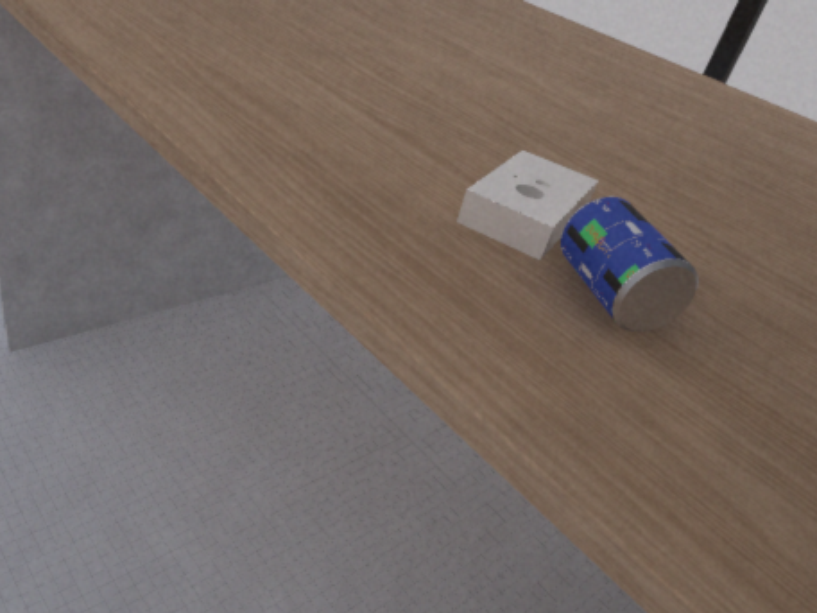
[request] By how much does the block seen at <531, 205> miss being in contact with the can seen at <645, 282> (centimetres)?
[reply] 0.9
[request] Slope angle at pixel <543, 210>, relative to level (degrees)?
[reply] 1
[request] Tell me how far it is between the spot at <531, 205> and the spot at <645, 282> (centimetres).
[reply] 15.4
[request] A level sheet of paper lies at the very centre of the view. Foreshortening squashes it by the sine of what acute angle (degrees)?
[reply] 34
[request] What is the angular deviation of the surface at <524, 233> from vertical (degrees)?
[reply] 0
